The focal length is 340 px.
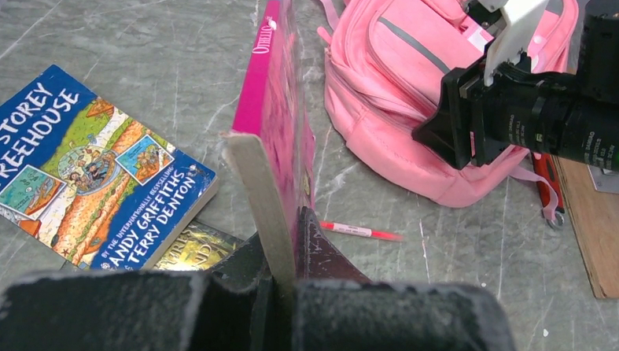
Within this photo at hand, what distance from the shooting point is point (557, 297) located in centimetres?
47.2

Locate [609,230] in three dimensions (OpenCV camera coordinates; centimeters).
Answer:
(48.3, 8.8, 53.9)

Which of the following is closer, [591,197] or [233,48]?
[233,48]

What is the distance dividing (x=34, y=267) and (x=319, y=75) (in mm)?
383

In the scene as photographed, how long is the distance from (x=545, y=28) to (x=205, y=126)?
1.671ft

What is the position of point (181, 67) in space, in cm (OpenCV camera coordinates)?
(-15.6, -13.2, 41.2)

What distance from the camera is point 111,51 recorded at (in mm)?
390

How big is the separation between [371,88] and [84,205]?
0.311 meters

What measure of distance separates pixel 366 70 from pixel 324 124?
89 millimetres

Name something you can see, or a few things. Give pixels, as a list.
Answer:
- upright pink book (274, 141)

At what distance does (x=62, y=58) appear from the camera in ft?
1.212

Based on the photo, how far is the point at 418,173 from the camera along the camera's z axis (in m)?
0.391

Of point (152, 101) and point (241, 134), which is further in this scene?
point (152, 101)

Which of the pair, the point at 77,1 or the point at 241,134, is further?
the point at 77,1

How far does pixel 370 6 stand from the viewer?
441 millimetres

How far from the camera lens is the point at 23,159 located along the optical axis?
29.6 centimetres

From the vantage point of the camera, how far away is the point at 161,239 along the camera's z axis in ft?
0.964

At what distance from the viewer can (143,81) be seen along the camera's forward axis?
1.279 ft
